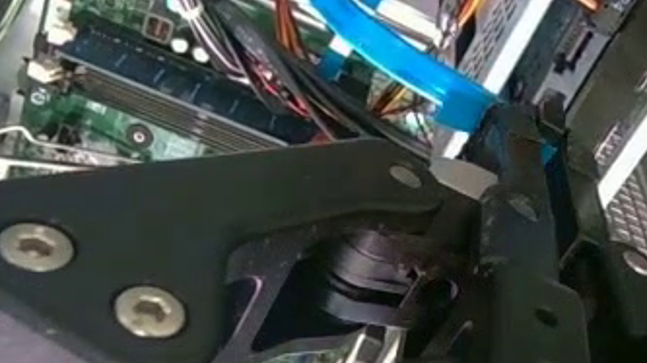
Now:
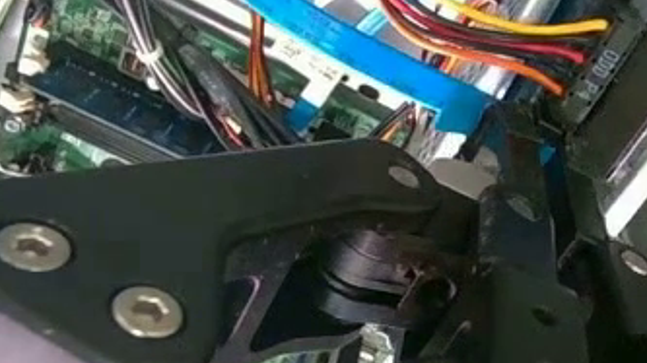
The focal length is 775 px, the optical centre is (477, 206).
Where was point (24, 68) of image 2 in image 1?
[53, 38]
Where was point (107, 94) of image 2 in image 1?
[134, 58]
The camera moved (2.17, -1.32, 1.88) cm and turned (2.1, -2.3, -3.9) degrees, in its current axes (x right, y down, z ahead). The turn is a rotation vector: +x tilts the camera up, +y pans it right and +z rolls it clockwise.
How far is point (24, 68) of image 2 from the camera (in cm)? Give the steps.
Same point in image 1: (53, 38)
Lens distortion: too large to triangulate
Depth ≈ 28.4 cm
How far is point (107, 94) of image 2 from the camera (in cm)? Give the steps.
Same point in image 1: (134, 58)
Lens distortion: small
Without the rotation = (134, 58) rotated by (-2.1, 2.3, 3.9) degrees = (182, 68)
Parallax in x = 182 − 107 = 75 px
Pixels from centre = 182 − 477 = -295 px
Depth = (focal length × move right − pixels from centre × move ahead) / parallax = (775 × 2.17 − (-295) × 1.88) / 75 = (1681.75 − (-554.6)) / 75 = 2236.35 / 75 = 29.8 cm
